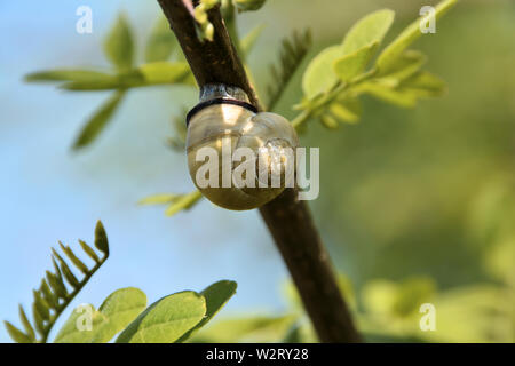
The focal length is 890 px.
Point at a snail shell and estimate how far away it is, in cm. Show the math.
Position in the image: (235, 134)
Edge pixels: (201, 89), (272, 198)
Apparent span = sqrt((272 - 201)^2 + (198 - 89)^2) = 130 px
Actual span ≈ 2.2 cm
Distance = focal length * actual span / apparent span = 890 * 2.2 / 130 = 15.1 cm
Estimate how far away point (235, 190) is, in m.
0.15
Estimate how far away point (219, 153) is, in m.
0.15
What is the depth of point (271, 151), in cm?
15.0
